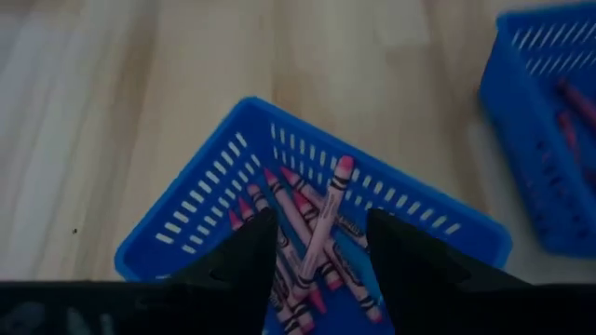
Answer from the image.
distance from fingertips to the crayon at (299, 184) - 91 millimetres
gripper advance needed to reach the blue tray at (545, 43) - 121 millimetres
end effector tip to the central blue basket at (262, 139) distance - 96 millimetres
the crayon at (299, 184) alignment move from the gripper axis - 11 millimetres left; 22 millimetres down
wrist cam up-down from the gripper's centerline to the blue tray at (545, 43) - 67 millimetres up
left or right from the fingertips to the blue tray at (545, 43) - Right
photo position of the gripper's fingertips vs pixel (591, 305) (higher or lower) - Higher
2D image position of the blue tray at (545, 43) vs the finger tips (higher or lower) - Higher
